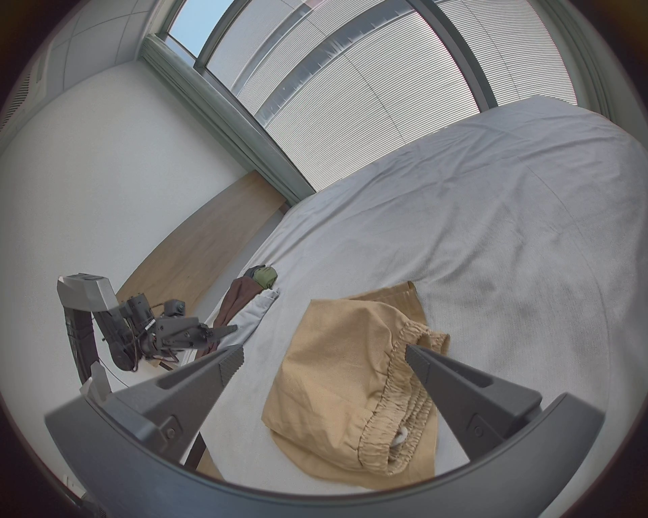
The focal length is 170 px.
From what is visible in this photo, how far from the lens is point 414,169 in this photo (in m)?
0.539

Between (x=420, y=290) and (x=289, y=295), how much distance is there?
0.351m

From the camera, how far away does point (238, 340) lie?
46.4 centimetres

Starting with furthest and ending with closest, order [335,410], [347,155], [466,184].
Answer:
[347,155]
[466,184]
[335,410]

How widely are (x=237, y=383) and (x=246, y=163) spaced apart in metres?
1.524

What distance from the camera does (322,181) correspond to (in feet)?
4.479

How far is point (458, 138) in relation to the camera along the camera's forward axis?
48.8 centimetres

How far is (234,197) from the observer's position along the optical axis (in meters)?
1.168

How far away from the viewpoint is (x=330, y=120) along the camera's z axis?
3.274 ft

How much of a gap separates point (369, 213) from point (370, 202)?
8.1 centimetres

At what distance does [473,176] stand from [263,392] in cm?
65.7

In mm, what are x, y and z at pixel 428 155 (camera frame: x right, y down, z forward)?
(403, -398, 548)

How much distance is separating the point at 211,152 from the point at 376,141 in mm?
1271

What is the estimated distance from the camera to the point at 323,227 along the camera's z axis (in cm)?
66.6

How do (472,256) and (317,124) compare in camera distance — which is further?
(317,124)

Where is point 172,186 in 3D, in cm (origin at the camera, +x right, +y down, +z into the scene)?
(-100.3, -48.5, 88.4)

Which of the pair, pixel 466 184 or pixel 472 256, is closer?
pixel 472 256

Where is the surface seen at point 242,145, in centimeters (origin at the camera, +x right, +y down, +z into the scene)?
(-63.3, -89.4, 115.2)

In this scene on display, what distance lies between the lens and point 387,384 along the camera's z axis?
154mm

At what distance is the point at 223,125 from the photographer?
1046 mm

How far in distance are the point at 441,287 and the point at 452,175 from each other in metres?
0.348

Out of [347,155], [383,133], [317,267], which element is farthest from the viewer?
[347,155]

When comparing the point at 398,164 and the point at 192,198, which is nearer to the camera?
the point at 398,164
